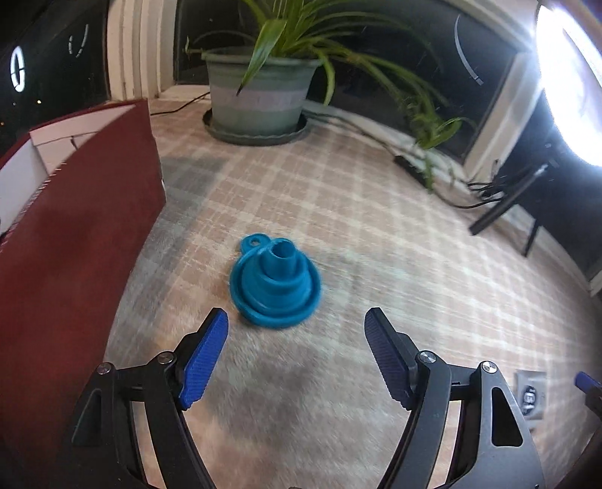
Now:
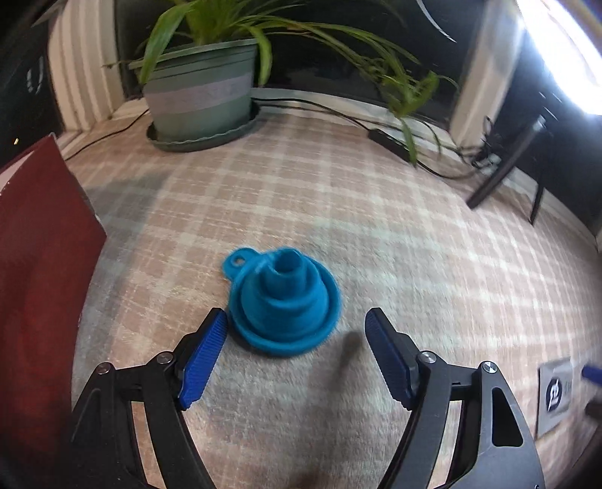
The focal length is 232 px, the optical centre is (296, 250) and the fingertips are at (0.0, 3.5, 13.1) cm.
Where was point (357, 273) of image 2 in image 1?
[378, 265]
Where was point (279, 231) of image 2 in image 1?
[322, 224]
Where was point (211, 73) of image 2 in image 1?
[279, 83]
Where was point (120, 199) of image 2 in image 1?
[178, 173]
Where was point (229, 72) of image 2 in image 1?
[292, 85]
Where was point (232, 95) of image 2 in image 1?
[291, 105]
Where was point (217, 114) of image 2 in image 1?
[275, 118]
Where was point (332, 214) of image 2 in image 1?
[363, 219]
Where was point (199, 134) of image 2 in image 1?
[256, 132]
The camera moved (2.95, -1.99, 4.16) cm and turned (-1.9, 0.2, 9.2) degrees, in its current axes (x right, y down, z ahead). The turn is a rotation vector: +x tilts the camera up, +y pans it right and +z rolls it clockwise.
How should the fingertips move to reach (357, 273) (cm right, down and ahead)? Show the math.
In image 1: (378, 265)
Lens distortion: small
Corrected for the turn = (378, 265) rotated by (1.9, -0.2, -9.2) degrees = (378, 244)
Shift in y = 244 - 273 = -29 px
Pixels from centre = 244 - 250 = -6 px
Depth = (focal length * move down - pixels from centre * move ahead) / shift = (232 * (-1.99) - (-6) * 4.16) / (-29) = (-461.68 - (-24.96)) / (-29) = -436.72 / (-29) = 15.1 cm
Right of the camera = (x - centre x) * depth / focal length = (357 - 296) * 15.1 / 232 = 4.0 cm
Down from the camera = (y - centre y) * depth / focal length = (273 - 250) * 15.1 / 232 = 1.5 cm
From the fingertips = (right, down, depth) - fingertips = (4.0, 1.5, 15.1) - (0.0, 3.5, 13.1) = (4.0, -2.0, 2.0) cm
If I closed now, would that point be between the fingertips? no
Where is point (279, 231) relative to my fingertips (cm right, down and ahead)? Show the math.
In image 1: (322, 224)
Lens distortion: small
Corrected for the turn = (322, 224) rotated by (1.9, -0.2, -9.2) degrees = (316, 212)
Shift in x = 316 - 279 = 37 px
Pixels from centre = 316 - 296 = 20 px
Depth = (focal length * move right - pixels from centre * move ahead) / shift = (232 * 2.95 - 20 * 4.16) / 37 = (684.4 - 83.2) / 37 = 601.2 / 37 = 16.2 cm
Right of the camera = (x - centre x) * depth / focal length = (279 - 296) * 16.2 / 232 = -1.2 cm
Down from the camera = (y - centre y) * depth / focal length = (231 - 250) * 16.2 / 232 = -1.3 cm
From the fingertips = (right, down, depth) - fingertips = (-1.2, -1.3, 16.2) - (0.0, 3.5, 13.1) = (-1.2, -4.8, 3.1) cm
If I closed now, would that point be between the fingertips? no
